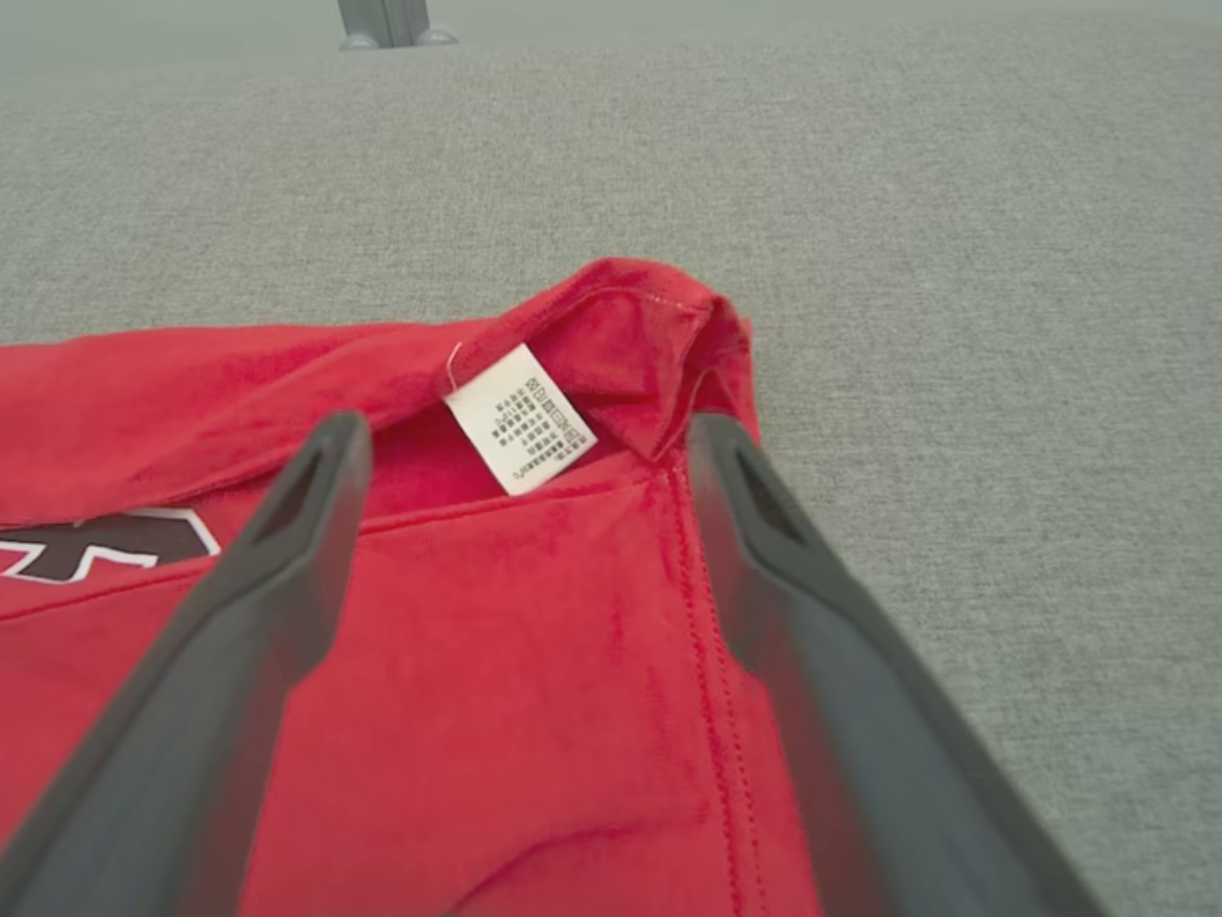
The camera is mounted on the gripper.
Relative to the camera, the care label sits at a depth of 197 mm.
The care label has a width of 26 mm.
